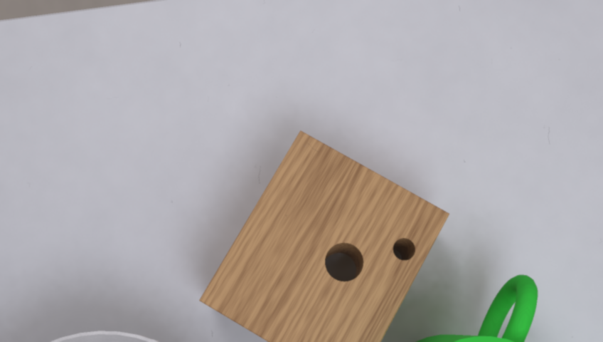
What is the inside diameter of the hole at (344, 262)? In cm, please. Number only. 2
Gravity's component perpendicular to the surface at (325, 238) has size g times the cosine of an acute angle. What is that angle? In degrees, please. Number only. 0
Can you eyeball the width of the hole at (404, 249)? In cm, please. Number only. 1
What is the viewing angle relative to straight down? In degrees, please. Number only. 12
